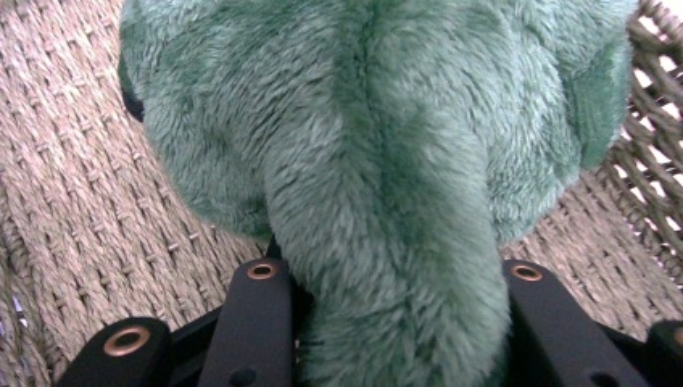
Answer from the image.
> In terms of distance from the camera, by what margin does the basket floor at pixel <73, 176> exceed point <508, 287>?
9.8cm
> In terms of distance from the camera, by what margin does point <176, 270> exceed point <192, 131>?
7.6cm
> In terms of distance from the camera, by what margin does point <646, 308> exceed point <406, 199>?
8.8cm
